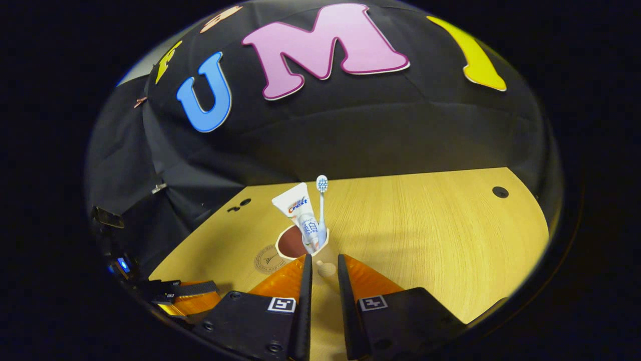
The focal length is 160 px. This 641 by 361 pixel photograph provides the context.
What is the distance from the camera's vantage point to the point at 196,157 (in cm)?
62.8

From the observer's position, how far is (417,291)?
6.0 cm

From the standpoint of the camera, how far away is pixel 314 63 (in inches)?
10.46

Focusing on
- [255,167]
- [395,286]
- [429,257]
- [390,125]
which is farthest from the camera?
[255,167]

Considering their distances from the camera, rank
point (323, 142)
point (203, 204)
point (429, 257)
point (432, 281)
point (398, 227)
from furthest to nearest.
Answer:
point (203, 204), point (323, 142), point (398, 227), point (429, 257), point (432, 281)

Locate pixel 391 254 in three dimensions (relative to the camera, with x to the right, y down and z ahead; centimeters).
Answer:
(11.4, 12.8, 21.8)

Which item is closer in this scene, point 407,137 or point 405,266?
point 405,266

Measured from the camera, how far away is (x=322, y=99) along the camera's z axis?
33.3 centimetres

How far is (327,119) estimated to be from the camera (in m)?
0.37

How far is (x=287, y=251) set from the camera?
0.20 m

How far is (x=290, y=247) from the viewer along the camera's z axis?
21.1 centimetres

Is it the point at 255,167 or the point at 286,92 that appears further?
the point at 255,167

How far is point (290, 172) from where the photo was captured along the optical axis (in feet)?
1.82

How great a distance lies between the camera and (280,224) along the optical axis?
0.40 m

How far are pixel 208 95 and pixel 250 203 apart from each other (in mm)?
495

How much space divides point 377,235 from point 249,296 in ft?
0.83

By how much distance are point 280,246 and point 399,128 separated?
0.37 metres

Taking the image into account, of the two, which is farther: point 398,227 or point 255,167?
point 255,167

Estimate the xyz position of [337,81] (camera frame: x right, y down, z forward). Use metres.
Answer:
(0.037, -0.262, 0.292)

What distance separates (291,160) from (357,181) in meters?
0.22

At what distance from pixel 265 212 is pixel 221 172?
1.260 feet

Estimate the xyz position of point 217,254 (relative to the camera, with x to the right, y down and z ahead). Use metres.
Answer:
(-0.288, 0.221, 0.340)

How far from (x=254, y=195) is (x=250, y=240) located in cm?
30.8
